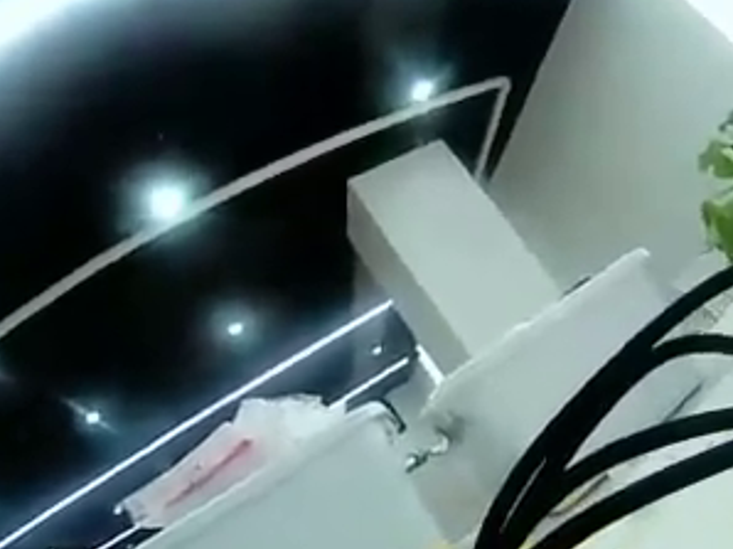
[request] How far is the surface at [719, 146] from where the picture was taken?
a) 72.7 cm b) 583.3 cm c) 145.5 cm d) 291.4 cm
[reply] a
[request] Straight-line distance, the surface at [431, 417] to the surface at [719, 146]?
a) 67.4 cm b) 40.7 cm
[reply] a
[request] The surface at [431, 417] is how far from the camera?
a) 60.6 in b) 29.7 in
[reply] b
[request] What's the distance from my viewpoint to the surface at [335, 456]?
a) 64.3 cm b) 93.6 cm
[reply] a
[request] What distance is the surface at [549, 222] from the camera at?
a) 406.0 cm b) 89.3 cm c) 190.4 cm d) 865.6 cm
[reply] a
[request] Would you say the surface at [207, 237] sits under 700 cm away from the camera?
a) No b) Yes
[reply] b
